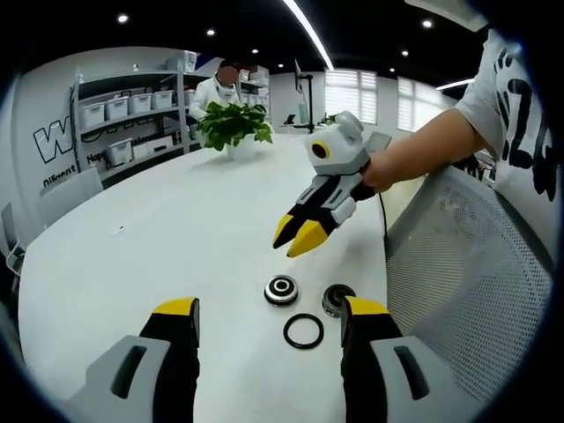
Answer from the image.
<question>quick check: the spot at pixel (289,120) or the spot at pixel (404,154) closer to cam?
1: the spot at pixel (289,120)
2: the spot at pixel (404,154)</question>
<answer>2</answer>
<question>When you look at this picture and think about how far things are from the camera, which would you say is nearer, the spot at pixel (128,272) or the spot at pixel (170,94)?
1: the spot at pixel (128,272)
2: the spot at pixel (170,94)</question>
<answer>1</answer>
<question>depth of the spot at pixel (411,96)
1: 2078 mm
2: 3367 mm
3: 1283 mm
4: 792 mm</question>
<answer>2</answer>
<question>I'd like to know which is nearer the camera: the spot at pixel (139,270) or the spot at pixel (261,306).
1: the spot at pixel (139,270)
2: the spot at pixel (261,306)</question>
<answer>2</answer>
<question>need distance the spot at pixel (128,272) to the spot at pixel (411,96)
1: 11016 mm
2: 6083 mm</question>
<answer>2</answer>
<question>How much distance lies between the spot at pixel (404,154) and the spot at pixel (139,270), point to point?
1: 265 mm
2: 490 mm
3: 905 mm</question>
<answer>2</answer>
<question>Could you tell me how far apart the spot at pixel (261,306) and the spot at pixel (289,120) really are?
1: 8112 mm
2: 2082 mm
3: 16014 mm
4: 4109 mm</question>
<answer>2</answer>
